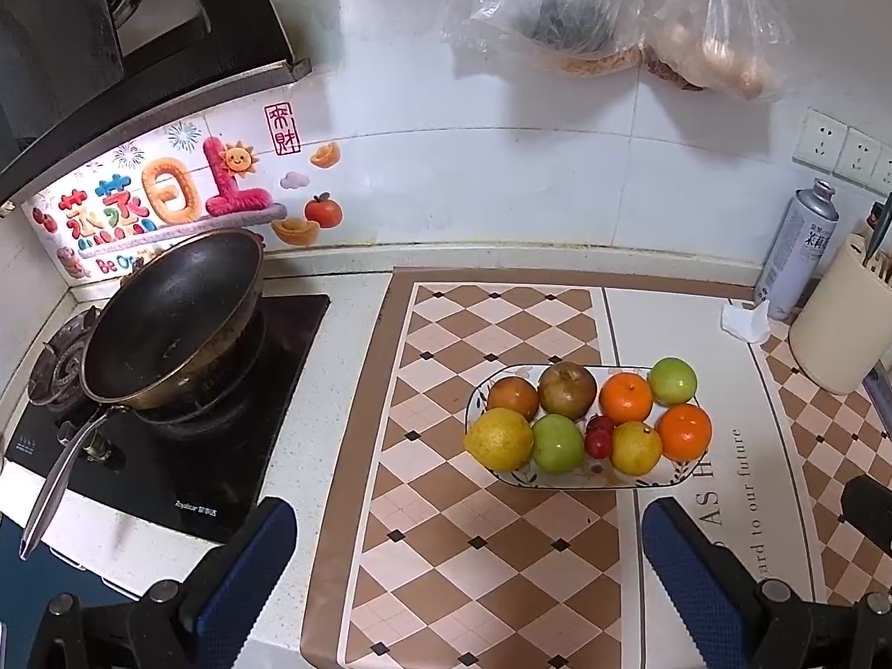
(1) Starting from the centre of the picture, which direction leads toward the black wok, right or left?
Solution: left
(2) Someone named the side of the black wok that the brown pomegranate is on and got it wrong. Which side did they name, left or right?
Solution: left
